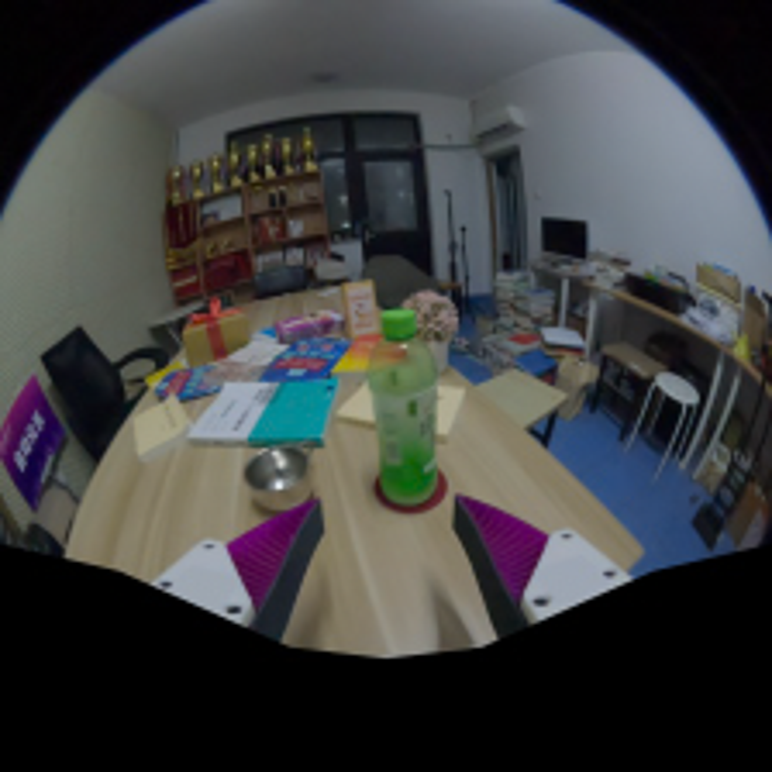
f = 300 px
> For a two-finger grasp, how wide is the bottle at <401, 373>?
roughly 51 mm
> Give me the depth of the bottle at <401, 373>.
roughly 244 mm
